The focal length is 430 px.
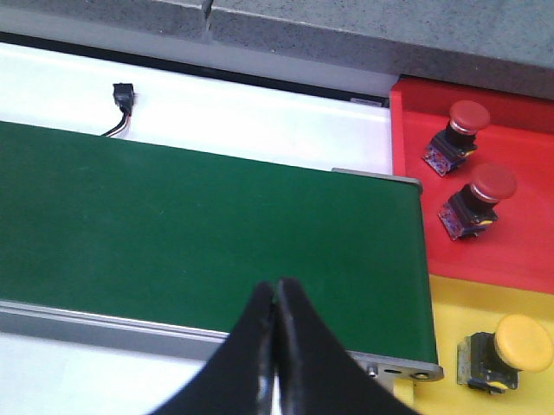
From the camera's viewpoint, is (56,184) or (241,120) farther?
(241,120)

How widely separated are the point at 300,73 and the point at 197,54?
0.123 m

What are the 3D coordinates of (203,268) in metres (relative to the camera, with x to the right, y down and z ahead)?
(-0.050, 0.050, 0.301)

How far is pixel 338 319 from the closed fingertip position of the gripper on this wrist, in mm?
184

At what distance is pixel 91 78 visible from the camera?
1.648 ft

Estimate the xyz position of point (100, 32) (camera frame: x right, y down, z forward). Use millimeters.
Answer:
(-198, -189, 492)

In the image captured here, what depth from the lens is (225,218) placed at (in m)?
0.326

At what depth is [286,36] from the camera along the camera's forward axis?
45.3 cm

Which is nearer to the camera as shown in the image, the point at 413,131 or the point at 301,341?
the point at 301,341

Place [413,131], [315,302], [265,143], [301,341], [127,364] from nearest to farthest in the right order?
1. [301,341]
2. [315,302]
3. [127,364]
4. [265,143]
5. [413,131]

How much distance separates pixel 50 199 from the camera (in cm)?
32.1

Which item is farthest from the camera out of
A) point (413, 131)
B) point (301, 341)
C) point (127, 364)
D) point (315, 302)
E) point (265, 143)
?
point (413, 131)

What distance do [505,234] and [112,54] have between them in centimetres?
48.0

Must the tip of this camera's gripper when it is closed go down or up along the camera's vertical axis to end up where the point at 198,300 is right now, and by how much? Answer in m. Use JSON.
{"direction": "down", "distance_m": 0.037}

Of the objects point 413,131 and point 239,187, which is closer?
point 239,187

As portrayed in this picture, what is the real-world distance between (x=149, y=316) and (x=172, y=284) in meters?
0.025

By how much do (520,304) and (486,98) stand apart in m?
0.237

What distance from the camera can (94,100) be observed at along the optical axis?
481mm

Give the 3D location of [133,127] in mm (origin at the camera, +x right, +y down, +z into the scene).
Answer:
(-152, -76, 463)

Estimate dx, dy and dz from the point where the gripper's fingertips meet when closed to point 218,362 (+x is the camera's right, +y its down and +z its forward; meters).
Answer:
(-0.013, -0.003, -0.042)

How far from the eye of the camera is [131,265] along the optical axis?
0.974 feet

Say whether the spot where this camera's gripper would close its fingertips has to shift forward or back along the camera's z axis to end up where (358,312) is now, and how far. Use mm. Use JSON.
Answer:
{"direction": "forward", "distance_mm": 176}

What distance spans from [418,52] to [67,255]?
38.1 cm

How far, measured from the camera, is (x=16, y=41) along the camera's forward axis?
0.522 m

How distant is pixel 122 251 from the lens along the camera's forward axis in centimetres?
30.3

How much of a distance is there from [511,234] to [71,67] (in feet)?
1.695

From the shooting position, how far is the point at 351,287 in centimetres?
30.3
